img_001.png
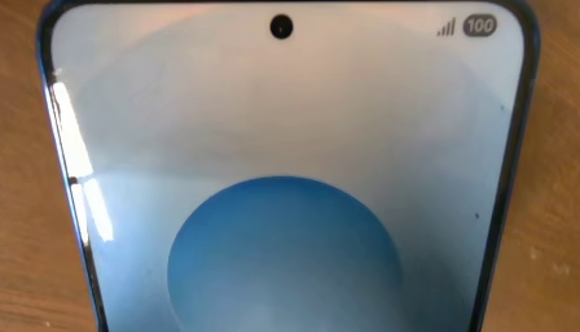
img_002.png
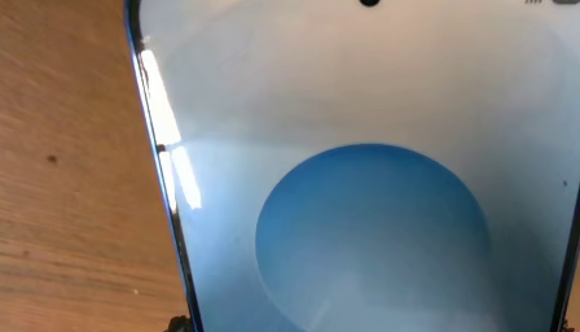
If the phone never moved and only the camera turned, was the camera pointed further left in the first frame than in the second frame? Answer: No.
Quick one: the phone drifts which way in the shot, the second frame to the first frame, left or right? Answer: Left.
